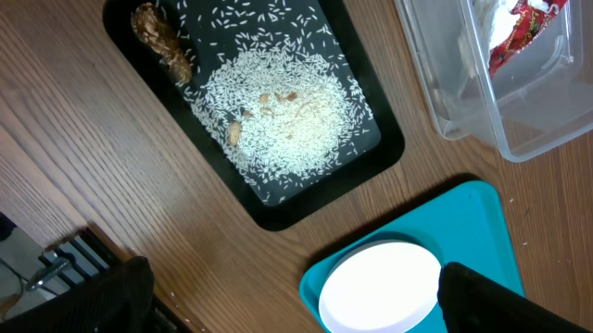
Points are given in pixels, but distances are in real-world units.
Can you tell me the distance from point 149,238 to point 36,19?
0.792 ft

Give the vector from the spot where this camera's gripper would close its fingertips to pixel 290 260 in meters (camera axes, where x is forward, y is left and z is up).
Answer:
(0.313, 0.010, -0.092)

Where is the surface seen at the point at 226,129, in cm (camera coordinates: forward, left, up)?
(32.3, 7.7, 4.1)

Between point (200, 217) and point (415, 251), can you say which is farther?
point (415, 251)

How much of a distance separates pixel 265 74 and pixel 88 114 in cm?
18.0

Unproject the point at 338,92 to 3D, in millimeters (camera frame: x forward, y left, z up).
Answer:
(328, -44, 82)

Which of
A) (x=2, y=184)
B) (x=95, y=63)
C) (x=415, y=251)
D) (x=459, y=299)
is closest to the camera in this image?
(x=459, y=299)

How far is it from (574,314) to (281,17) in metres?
0.739

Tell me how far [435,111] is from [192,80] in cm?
27.5

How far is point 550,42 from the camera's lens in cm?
34.6

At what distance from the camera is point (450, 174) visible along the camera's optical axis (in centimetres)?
39.8

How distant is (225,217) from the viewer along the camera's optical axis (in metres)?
0.367

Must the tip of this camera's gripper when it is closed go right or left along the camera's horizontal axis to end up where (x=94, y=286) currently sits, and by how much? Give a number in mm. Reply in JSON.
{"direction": "left", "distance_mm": 48}

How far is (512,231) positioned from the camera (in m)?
0.458

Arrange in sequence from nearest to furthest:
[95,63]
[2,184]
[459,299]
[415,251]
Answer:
1. [459,299]
2. [95,63]
3. [2,184]
4. [415,251]

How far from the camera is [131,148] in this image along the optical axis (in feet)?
1.036

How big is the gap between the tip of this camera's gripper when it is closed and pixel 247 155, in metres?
0.254

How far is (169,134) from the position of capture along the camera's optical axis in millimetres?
317

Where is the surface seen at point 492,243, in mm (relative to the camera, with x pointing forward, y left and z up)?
(458, -298, -117)

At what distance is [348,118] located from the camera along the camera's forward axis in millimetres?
342

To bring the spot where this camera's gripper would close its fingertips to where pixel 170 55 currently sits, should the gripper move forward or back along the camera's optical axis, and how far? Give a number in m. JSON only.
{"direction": "forward", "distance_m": 0.173}

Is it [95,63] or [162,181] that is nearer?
[95,63]

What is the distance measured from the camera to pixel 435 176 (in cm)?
39.5

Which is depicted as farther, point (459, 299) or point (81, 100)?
point (81, 100)

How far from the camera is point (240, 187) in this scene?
349 mm

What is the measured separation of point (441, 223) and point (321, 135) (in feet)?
0.744
